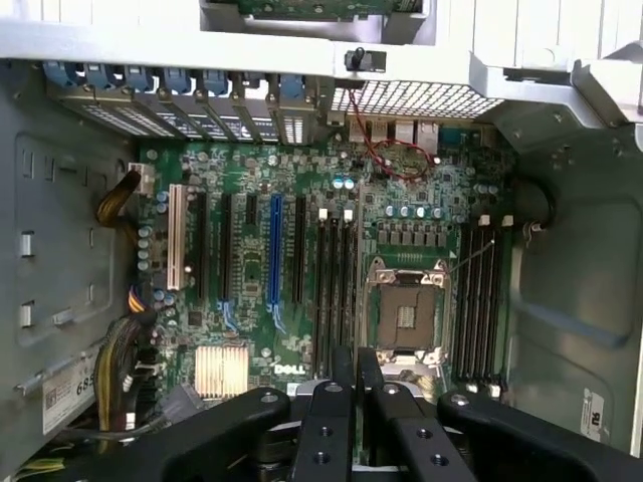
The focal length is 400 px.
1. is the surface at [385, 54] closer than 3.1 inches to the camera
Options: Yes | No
No
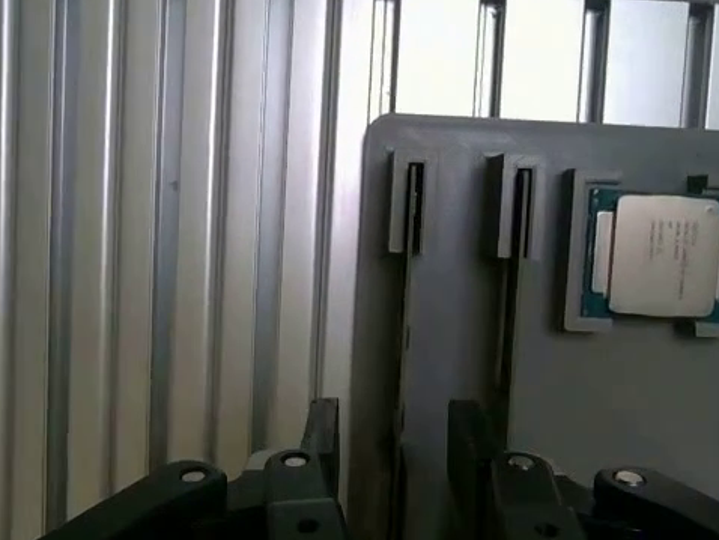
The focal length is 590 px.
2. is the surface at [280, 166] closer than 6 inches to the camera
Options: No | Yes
No
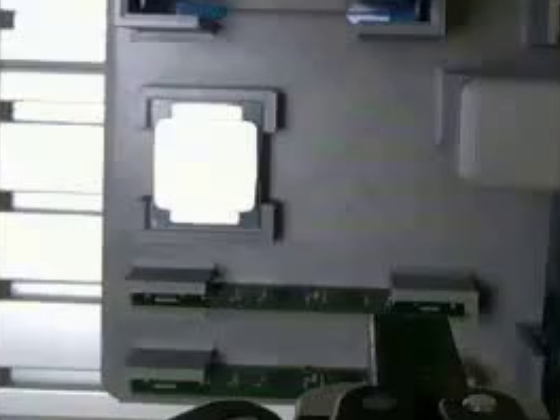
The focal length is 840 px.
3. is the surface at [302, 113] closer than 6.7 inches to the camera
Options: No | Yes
No
